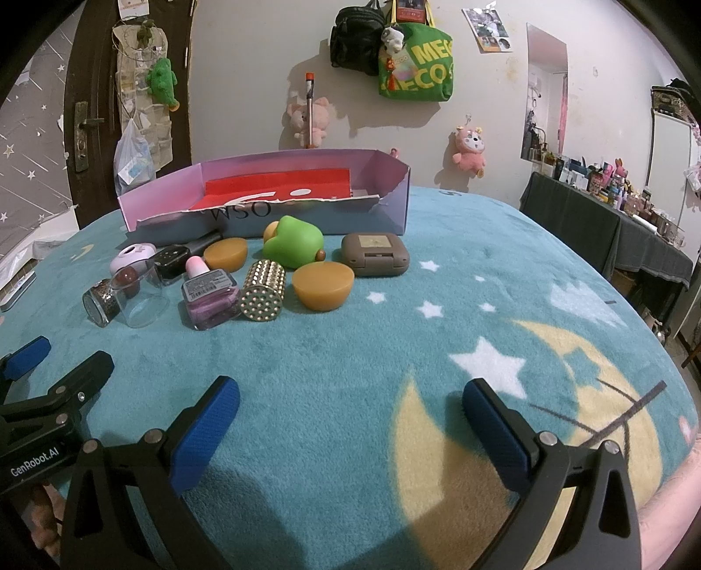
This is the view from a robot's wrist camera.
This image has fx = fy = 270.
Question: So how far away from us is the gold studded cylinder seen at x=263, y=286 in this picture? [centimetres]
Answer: 14.0cm.

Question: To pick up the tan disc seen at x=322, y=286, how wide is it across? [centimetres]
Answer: 3.4cm.

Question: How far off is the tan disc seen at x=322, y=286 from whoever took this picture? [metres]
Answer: 0.151m.

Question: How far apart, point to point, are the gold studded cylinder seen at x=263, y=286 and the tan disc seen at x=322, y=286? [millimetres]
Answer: 33mm.

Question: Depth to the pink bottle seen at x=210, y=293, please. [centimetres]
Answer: 13.7cm.

